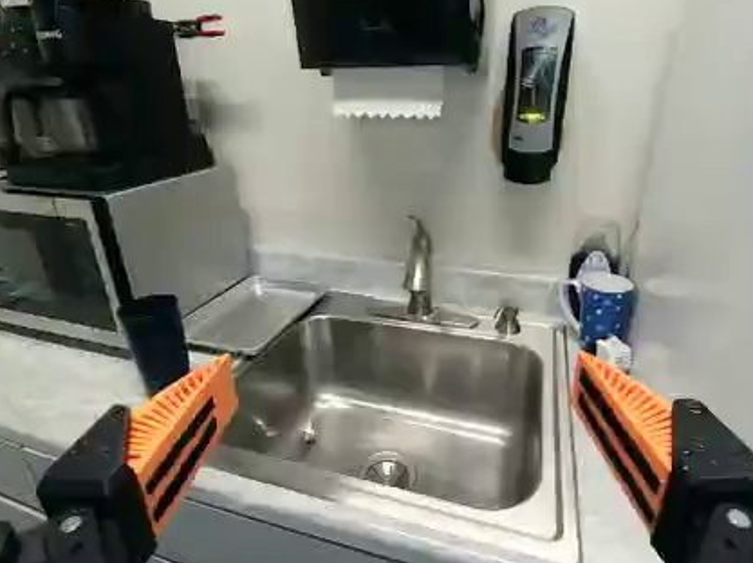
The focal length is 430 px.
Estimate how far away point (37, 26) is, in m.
0.66
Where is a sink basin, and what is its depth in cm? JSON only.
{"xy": [383, 405], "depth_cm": 95.8}
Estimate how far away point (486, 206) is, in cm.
93.2
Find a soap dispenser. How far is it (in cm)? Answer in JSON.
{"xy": [537, 96], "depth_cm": 73.3}
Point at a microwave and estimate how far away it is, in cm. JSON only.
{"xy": [22, 262], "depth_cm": 79.4}
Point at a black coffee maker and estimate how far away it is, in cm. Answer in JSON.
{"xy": [92, 78], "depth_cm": 74.5}
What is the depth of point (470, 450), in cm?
84.9
